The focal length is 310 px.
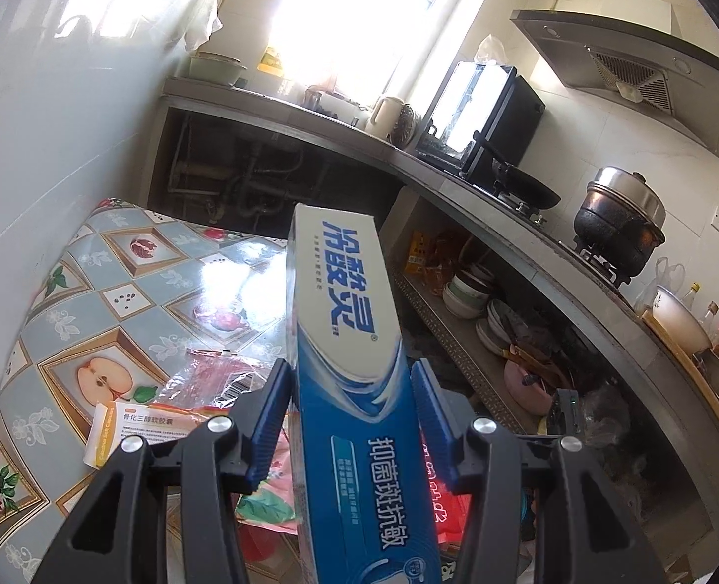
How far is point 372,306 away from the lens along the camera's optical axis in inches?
5.22

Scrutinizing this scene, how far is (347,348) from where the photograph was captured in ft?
0.381

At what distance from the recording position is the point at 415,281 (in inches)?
45.80

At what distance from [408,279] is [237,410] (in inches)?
43.22

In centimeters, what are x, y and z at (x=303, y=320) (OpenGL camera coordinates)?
(-2.2, -1.1, -12.0)

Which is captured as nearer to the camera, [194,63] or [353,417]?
[353,417]

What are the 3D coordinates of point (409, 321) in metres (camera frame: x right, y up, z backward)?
(0.248, -0.147, -1.483)

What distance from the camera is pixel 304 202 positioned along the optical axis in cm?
146.0

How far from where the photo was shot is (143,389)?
0.849 ft

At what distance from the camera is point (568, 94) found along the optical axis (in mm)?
988

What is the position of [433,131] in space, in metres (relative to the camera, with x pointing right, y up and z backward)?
(0.410, 0.872, -1.468)

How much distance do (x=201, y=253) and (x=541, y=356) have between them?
1.001 meters

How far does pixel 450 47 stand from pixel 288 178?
121.6 centimetres

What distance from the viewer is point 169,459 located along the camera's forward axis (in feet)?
0.205

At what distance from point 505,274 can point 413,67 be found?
1.311m

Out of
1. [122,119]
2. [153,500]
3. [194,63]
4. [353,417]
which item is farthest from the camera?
[194,63]

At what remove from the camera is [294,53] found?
121.0cm

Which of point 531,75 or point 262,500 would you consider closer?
point 262,500

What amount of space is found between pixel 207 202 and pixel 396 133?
3.548 ft

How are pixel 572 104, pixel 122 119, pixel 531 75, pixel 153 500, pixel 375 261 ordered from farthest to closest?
pixel 531 75, pixel 572 104, pixel 122 119, pixel 375 261, pixel 153 500

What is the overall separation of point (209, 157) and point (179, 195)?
25.1 cm

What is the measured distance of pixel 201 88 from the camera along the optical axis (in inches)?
29.85
